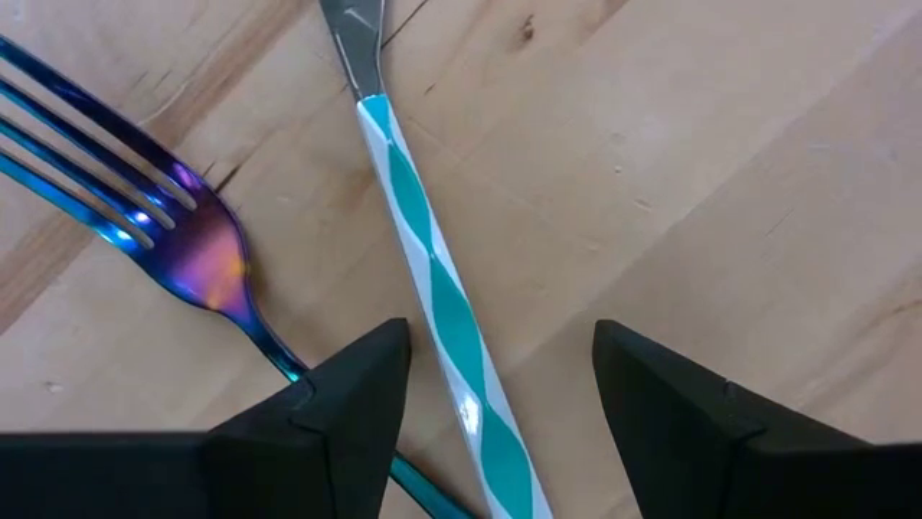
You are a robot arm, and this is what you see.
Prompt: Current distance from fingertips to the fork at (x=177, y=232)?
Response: ~8 cm.

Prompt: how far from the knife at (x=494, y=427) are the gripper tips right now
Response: ~2 cm.

